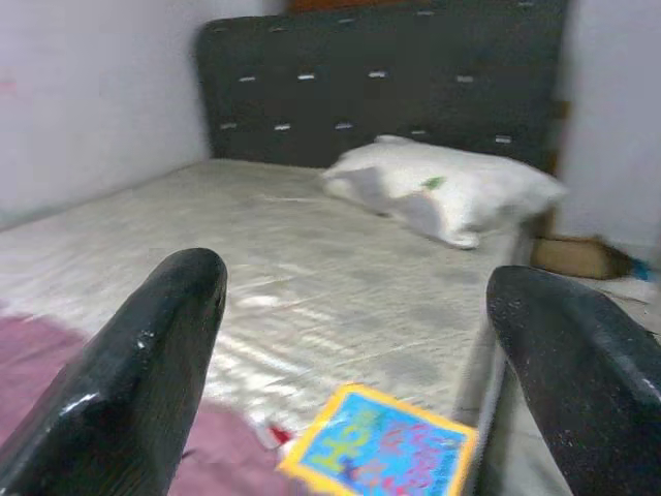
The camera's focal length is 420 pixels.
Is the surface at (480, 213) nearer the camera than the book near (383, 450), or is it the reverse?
The book near (383, 450)
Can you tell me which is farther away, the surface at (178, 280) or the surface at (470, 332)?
The surface at (470, 332)
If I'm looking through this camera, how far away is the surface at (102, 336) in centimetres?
6.5 centimetres
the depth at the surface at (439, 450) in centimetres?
48.2 centimetres
